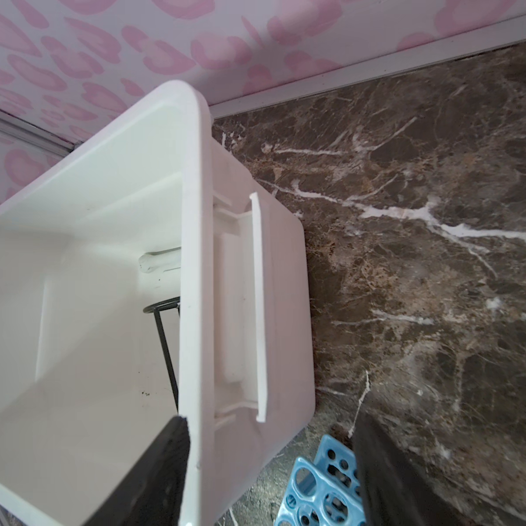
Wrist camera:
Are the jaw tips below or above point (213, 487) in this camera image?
Above
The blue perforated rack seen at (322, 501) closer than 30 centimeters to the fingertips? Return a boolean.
True
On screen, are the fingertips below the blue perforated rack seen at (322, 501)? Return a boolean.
False
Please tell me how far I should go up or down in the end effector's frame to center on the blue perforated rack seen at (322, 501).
13.5 centimeters down
